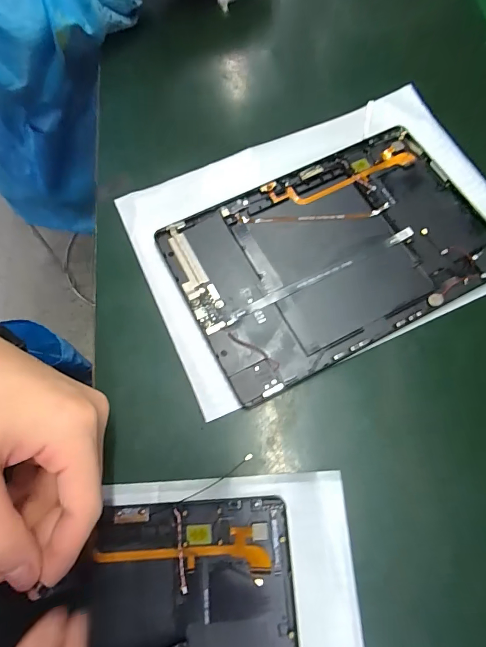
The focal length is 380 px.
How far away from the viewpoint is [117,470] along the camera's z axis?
0.24m

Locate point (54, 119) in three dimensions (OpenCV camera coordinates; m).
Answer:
(-0.252, -0.273, 0.515)

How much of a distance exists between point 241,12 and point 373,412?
0.43 m

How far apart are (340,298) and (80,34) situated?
0.34m

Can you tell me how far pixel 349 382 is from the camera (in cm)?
26.2

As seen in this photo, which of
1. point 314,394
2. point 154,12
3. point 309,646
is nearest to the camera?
point 309,646

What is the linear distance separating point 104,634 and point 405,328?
26.7 centimetres

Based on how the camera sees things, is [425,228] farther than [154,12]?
No

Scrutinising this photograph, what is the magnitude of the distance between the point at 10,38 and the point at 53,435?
355 mm

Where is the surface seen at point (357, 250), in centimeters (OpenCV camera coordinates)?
(9.0, -5.6, 29.7)

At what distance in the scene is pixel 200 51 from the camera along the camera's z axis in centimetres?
41.2

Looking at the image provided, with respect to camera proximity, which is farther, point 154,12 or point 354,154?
point 154,12

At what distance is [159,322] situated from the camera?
0.28 metres

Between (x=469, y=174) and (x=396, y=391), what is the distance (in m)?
0.20

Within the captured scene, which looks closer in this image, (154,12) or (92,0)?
(92,0)

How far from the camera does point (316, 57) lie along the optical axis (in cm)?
67.0

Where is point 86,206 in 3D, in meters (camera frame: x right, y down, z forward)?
(-0.267, -0.199, 0.651)

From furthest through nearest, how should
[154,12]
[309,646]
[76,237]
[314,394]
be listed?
[76,237], [154,12], [314,394], [309,646]

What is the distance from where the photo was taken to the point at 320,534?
217 mm

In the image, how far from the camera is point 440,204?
313mm

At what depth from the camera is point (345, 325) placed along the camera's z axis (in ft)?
0.90

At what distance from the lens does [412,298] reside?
0.922 ft

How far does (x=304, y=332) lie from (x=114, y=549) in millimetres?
184
